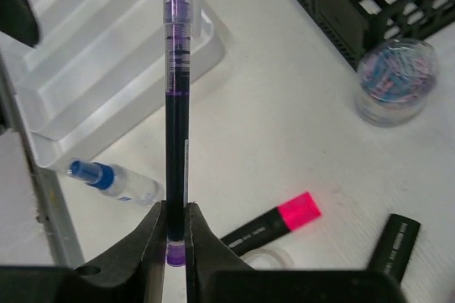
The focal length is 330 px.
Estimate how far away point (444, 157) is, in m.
0.280
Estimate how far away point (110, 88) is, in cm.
42.5
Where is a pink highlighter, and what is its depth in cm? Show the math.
Location: (300, 211)
Edge pixels: (264, 214), (277, 238)
Apparent size = √((277 − 264)² + (238 − 214)²) = 27 px
Actual size ≈ 2.5 cm
Distance from the camera = focal length × actual size / apparent size = 330 × 2.5 / 27 = 30.6 cm
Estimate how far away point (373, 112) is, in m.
0.284
